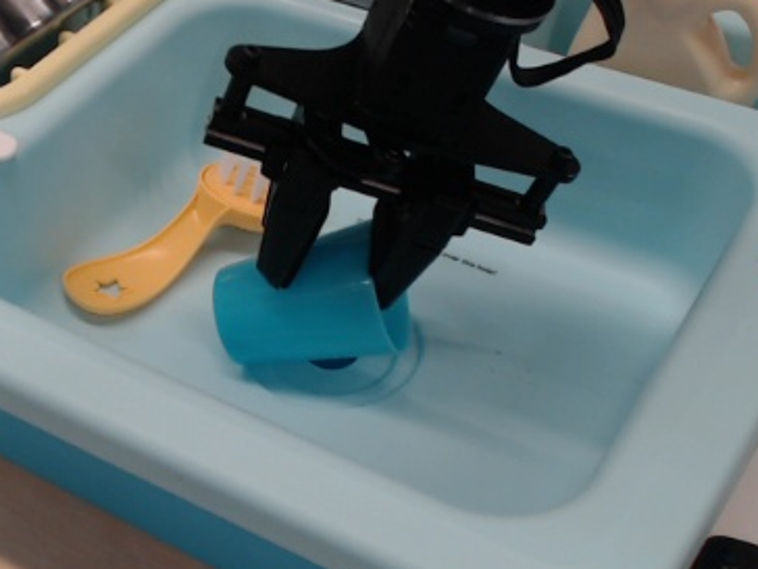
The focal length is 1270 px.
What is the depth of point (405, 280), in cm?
37.1
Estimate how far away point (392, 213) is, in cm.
38.2
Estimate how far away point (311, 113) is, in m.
0.347
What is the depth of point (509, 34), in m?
0.304
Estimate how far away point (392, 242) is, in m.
0.374
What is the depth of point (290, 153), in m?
0.350
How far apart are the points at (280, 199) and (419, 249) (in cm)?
4.3
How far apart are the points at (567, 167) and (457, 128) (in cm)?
3.7
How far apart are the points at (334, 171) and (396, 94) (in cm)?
2.9
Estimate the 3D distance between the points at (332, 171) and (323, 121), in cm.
1.4
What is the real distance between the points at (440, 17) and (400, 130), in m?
0.035
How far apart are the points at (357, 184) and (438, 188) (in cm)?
2.3
